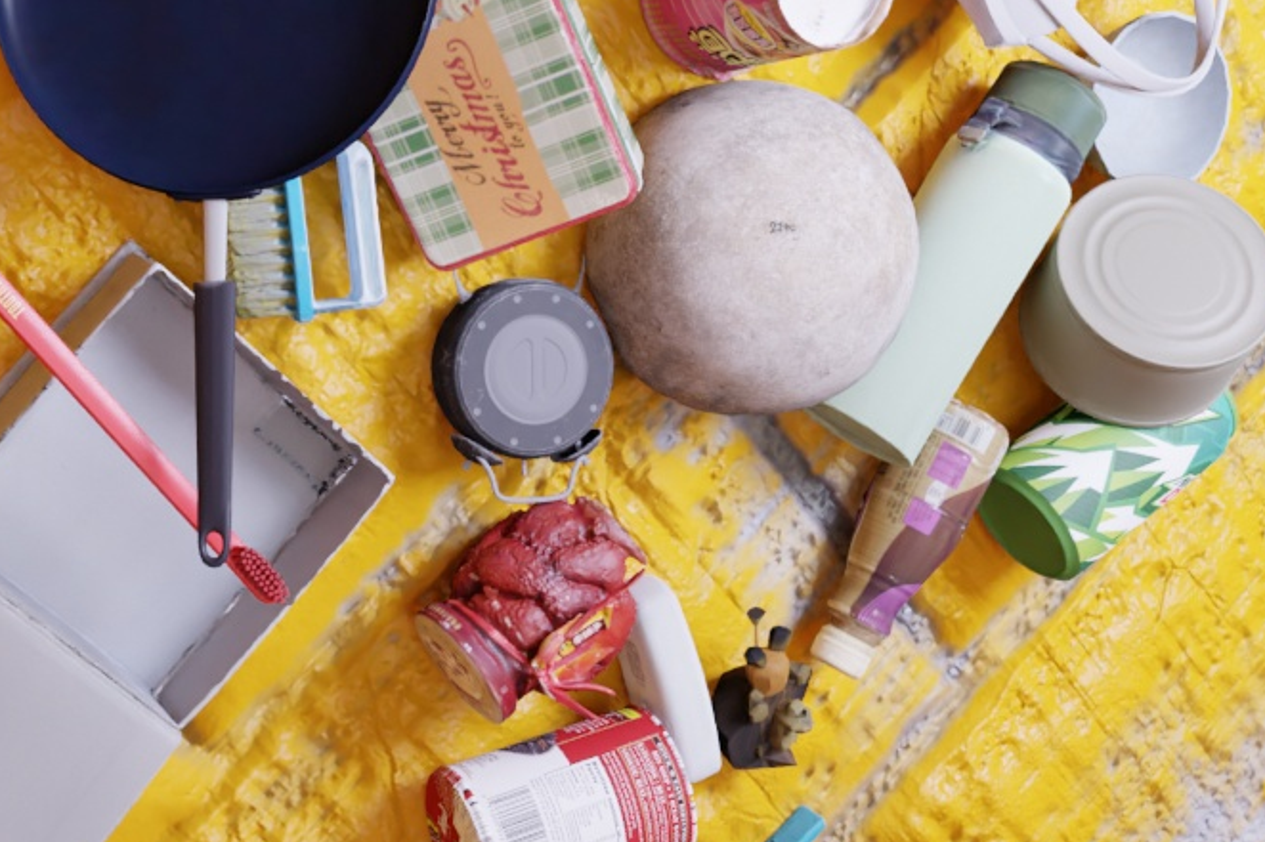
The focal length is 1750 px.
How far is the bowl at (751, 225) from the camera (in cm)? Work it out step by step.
Edge pixels: (584, 246), (918, 246)
Physical size parallel to the image plane ≈ 16.9 cm
Size in pixels = 918 − 584 = 334 px
Distance from the camera = focal length × physical size ÷ size in pixels = 1750 × 16.9 ÷ 334 = 88.5 cm
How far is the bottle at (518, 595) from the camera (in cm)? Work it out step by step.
Edge pixels: (416, 616), (636, 614)
Physical size parallel to the image plane ≈ 11.1 cm
Size in pixels = √((636 − 416)² + (616 − 614)²) = 220 px
Distance from the camera = focal length × physical size ÷ size in pixels = 1750 × 11.1 ÷ 220 = 88.3 cm
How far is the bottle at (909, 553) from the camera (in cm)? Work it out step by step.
Edge pixels: (972, 407), (833, 668)
Physical size parallel to the image plane ≈ 16.9 cm
Size in pixels = √((972 − 833)² + (668 − 407)²) = 296 px
Distance from the camera = focal length × physical size ÷ size in pixels = 1750 × 16.9 ÷ 296 = 99.9 cm
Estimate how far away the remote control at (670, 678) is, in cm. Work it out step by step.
Edge pixels: (639, 576), (696, 783)
Physical size parallel to the image plane ≈ 11.6 cm
Size in pixels = √((696 − 639)² + (783 − 576)²) = 215 px
Distance from the camera = focal length × physical size ÷ size in pixels = 1750 × 11.6 ÷ 215 = 94.4 cm
